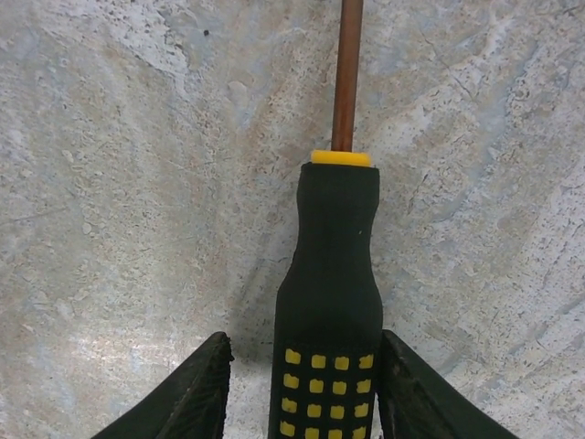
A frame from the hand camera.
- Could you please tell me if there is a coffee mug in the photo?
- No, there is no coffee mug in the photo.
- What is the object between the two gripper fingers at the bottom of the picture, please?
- It appears to be a screwdriver with a dark handle marked with yellow squares.
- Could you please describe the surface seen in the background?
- It is a mottled grey and tan surface that looks like worn concrete or stone.
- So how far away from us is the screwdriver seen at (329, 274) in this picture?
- 7.7 cm.
